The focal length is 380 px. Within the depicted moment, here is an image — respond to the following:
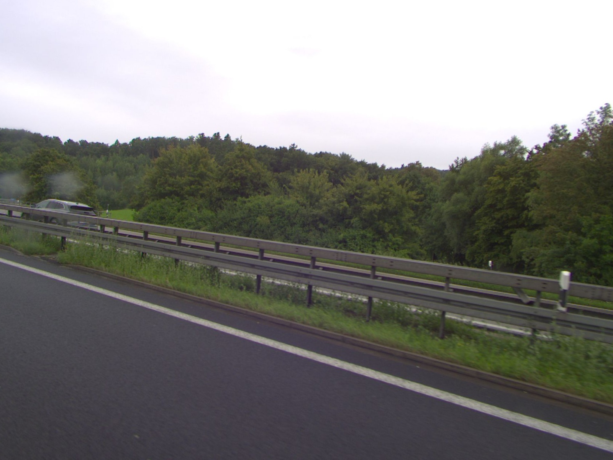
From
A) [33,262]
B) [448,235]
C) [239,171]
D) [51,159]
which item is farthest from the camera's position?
[51,159]

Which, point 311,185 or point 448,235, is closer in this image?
point 311,185

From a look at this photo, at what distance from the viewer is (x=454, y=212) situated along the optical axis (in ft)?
131

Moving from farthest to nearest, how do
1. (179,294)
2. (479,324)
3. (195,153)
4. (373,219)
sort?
(195,153), (373,219), (179,294), (479,324)

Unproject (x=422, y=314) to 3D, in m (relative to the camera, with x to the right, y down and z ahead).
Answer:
(2.11, 1.49, 6.98)

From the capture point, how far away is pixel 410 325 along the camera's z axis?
7.11 metres

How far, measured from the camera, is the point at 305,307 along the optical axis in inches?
296

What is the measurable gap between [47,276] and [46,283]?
2.46 feet

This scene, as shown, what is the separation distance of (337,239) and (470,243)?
2096 centimetres

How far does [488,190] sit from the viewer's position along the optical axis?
40068 mm

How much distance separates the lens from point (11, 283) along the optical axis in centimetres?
685

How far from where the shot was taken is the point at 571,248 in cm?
2084

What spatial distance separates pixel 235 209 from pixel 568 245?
22567mm

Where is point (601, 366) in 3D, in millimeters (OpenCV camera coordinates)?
(3951, 1767, 5187)

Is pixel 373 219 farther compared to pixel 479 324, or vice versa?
pixel 373 219

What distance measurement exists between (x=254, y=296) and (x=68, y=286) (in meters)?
3.71

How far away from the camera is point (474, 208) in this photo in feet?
147

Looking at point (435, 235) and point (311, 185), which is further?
point (435, 235)

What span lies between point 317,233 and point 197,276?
1843 centimetres

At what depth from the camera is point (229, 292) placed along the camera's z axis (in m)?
7.87

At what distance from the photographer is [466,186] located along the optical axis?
43743 mm

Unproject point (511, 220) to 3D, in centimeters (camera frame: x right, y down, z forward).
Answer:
(1851, -79, 3493)

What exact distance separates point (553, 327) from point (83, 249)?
1065cm
